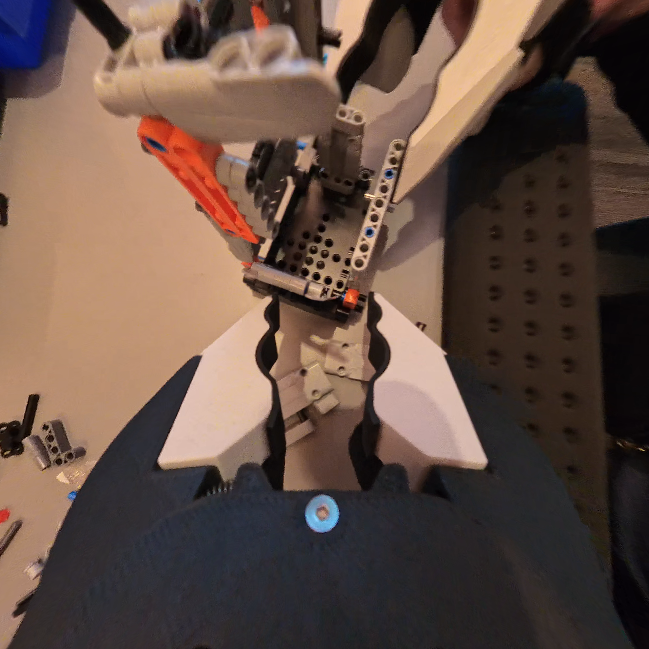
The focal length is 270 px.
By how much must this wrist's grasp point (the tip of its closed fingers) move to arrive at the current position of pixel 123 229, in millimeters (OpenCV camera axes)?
(-153, -57, 56)

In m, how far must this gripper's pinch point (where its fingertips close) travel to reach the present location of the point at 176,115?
0.104

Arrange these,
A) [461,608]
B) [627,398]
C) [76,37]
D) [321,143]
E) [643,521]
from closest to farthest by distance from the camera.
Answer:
[461,608], [321,143], [643,521], [627,398], [76,37]

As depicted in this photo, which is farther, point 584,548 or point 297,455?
point 297,455

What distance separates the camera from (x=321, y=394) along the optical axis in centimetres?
18.4

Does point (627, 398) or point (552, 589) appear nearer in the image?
point (552, 589)

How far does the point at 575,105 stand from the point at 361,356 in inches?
9.59

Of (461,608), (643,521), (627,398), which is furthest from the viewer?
(627,398)

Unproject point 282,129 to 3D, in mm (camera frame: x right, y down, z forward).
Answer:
(-9, -40, 56)

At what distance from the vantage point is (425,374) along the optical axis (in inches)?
3.31

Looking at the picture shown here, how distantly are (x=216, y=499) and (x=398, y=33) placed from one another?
0.212 meters

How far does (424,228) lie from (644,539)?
24.0 cm

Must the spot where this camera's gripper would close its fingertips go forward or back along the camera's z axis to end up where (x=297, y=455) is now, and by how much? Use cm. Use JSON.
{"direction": "forward", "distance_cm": 3.4}

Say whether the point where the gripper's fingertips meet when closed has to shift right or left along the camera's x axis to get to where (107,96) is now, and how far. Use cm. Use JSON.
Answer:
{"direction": "left", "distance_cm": 4.5}

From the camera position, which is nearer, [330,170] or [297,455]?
[330,170]

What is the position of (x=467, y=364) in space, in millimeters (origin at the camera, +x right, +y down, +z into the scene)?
(93, 26, 176)

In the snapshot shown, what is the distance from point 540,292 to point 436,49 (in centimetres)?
22.2

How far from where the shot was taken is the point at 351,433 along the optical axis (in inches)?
7.37

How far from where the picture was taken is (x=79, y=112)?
221 millimetres

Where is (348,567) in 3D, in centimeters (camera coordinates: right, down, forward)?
(0.4, 3.8, 4.3)

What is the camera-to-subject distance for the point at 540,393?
0.171 metres

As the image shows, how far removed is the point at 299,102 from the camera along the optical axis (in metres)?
0.048

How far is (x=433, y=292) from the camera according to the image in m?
0.201

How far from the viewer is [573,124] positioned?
0.651ft

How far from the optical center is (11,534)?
17.5 centimetres

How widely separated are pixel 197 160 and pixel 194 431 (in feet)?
0.225

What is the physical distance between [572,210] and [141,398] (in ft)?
1.074
